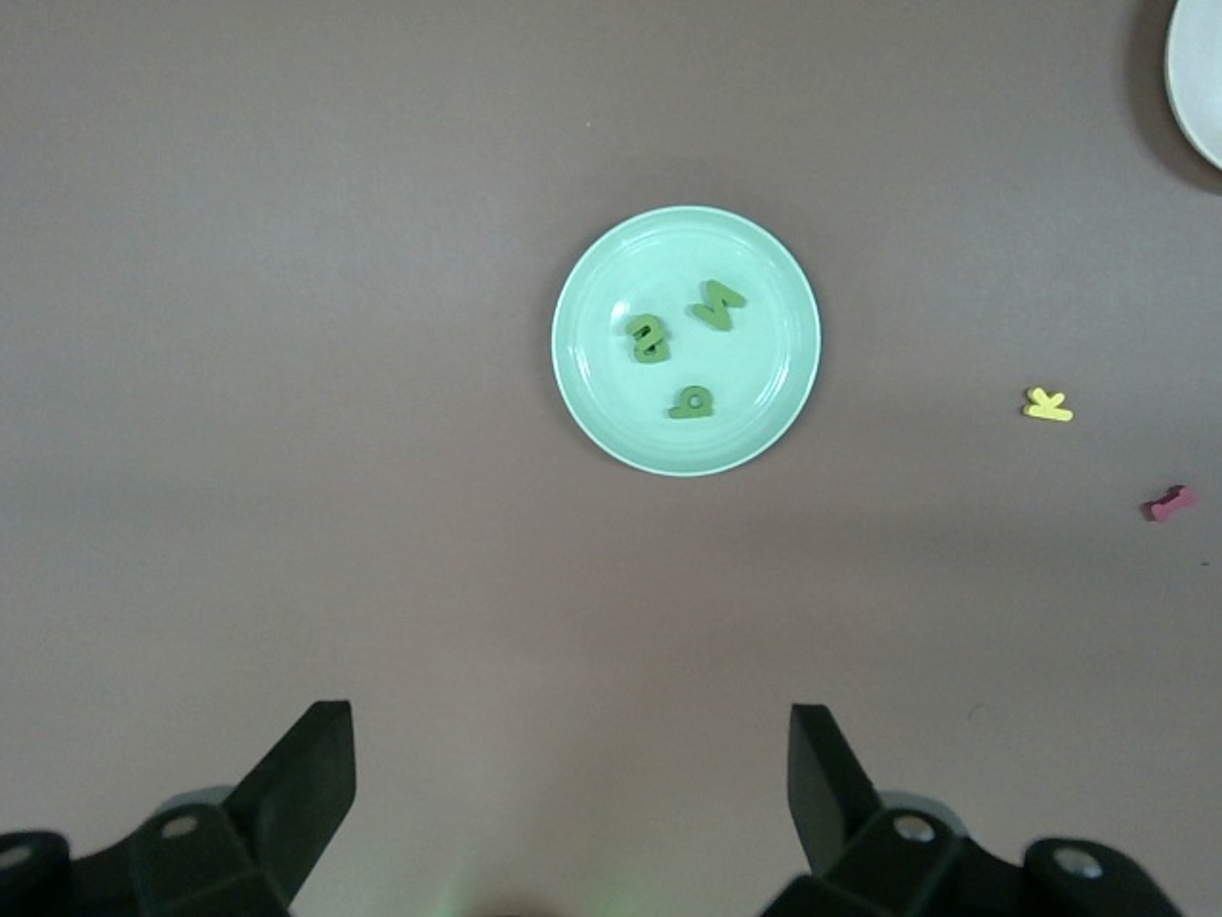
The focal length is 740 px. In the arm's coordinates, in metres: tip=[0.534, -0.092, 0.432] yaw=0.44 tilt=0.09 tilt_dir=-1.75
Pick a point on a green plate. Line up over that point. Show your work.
Green plate: at (583, 383)
Spot straight below the gripper: (632, 460)
Gap right in the picture ≈ -0.037 m
Gap up in the picture ≈ 0.060 m
Picture right, in the arm's axes = (cos(yaw), sin(yaw)) = (cos(0.44), sin(0.44)) = (0.905, 0.426)
Picture up, in the arm's axes = (-sin(yaw), cos(yaw)) = (-0.426, 0.905)
Move = gap right × picture right + gap up × picture up = -0.037 × (0.905, 0.426) + 0.060 × (-0.426, 0.905) = (-0.059, 0.039) m
New position = tip + move = (0.534, -0.092) + (-0.059, 0.039) = (0.475, -0.053) m
Distance to move = √((-0.059)² + 0.039²) = 0.071 m
Lined up before the move (within 0.02 m)? 0.071 ≥ 0.02, so no
